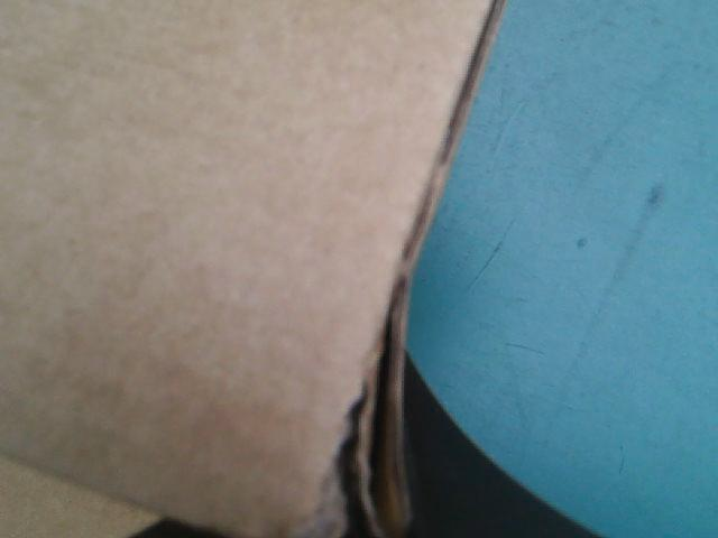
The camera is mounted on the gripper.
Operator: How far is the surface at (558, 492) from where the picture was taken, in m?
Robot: 0.257 m
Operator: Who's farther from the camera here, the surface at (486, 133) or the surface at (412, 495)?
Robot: The surface at (486, 133)
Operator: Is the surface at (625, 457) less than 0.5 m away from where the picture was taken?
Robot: Yes
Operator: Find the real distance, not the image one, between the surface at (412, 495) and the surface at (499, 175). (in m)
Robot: 0.200 m
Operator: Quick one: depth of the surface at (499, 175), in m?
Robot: 0.250 m
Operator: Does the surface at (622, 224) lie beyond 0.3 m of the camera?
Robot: No
